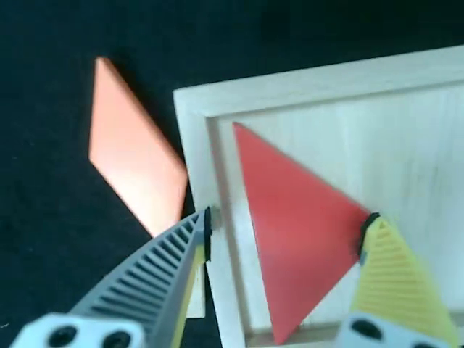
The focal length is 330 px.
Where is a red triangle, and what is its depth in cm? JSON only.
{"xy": [307, 224], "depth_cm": 12.6}
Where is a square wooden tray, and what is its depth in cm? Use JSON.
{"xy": [374, 125], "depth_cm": 11.5}
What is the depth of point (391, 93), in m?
0.112
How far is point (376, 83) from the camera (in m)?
0.110
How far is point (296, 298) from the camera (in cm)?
13.6
